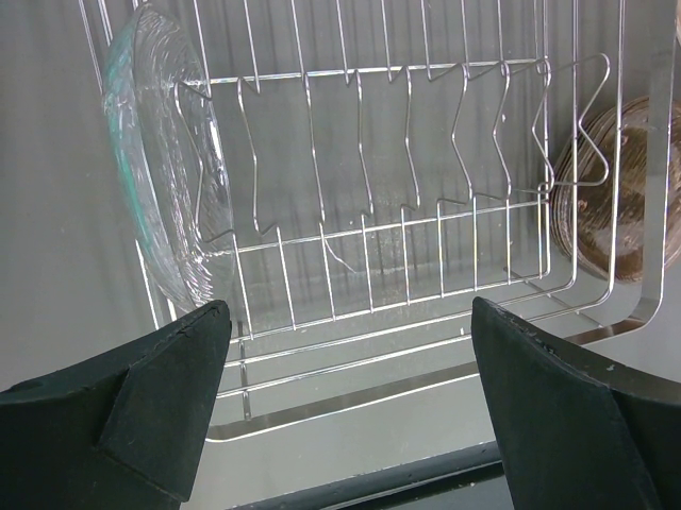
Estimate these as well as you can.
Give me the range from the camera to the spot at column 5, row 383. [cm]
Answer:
About 27.7 centimeters.
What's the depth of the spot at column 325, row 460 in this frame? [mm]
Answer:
Roughly 355 millimeters.
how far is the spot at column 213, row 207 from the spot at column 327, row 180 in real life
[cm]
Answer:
Around 8.5 centimeters, point to point.
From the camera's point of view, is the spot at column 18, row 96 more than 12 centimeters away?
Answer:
Yes
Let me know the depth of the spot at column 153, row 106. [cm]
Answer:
It's roughly 25.7 centimeters from the lens.
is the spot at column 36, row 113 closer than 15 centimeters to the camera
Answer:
No
